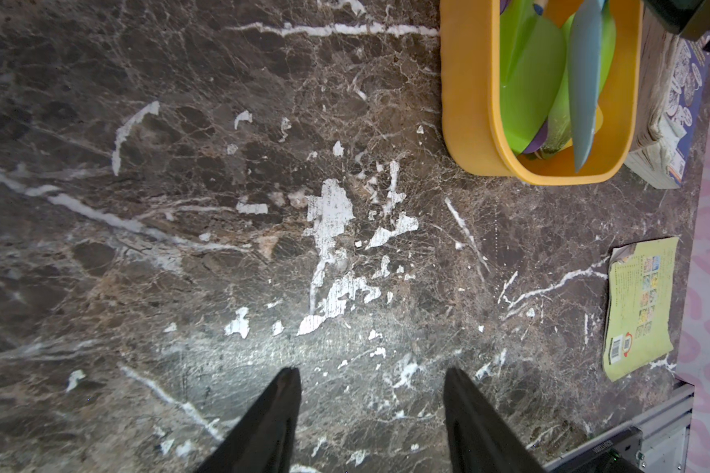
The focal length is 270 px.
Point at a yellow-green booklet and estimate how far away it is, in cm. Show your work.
Pixel: (642, 307)
Opposite edges: (637, 369), (643, 241)
Size in pixels = √((643 - 637)² + (369 - 241)²) = 128 px
Actual size ≈ 18.1 cm
Depth = focal length × actual size / size in pixels = 270 × 18.1 / 128 = 38.2 cm
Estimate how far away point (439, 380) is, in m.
0.248
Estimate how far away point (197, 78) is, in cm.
15.5
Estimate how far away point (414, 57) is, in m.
0.211
